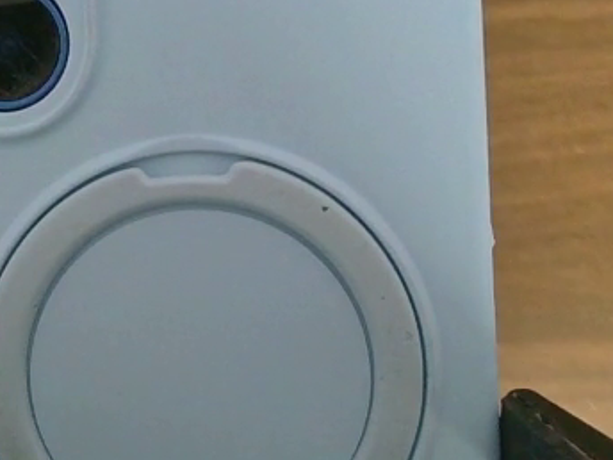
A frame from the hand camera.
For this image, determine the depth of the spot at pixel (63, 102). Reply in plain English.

Maybe 8.1 cm.

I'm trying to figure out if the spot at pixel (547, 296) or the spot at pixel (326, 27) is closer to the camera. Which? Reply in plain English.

Going with the spot at pixel (326, 27).

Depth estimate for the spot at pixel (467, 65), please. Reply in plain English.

Close to 8.8 cm.

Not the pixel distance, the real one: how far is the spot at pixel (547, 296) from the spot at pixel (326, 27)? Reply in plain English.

Around 6.6 cm, point to point.

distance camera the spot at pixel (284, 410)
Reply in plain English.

8.5 cm, roughly.

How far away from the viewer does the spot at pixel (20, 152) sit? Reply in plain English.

Around 8.1 cm.

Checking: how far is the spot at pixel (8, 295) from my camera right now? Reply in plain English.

It's about 8.0 cm away.

